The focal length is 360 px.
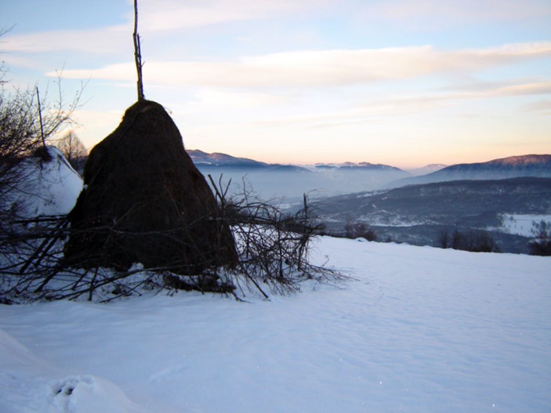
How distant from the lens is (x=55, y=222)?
6.55 m

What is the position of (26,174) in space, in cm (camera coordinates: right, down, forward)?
(-465, -60, 681)

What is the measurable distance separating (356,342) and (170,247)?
11.1 ft

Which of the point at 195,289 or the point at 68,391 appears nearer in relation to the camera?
the point at 68,391

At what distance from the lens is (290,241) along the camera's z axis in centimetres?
766

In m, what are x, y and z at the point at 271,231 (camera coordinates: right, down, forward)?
(-0.07, 0.51, 7.22)

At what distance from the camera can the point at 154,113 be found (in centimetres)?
729

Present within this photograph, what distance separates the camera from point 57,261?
5.48m

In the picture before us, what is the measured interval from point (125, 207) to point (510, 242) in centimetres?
8364

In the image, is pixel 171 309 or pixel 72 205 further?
pixel 72 205

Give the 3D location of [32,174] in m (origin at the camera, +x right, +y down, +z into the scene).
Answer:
(-4.60, -0.61, 6.89)

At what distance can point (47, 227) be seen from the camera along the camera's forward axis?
20.9 feet

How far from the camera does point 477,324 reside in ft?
19.8

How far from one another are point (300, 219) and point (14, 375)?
5831 millimetres

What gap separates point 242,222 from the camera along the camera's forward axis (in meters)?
6.75

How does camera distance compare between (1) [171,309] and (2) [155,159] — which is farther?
(2) [155,159]

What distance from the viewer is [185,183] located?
692 centimetres

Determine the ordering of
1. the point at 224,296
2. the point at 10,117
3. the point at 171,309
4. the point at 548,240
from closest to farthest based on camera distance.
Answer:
1. the point at 171,309
2. the point at 224,296
3. the point at 10,117
4. the point at 548,240

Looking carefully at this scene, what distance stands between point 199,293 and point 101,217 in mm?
2066

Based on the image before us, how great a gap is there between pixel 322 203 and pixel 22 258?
5668 millimetres

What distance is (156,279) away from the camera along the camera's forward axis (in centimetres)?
594

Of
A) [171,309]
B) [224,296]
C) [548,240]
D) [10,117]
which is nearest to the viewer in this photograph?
[171,309]

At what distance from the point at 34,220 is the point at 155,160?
7.27 feet
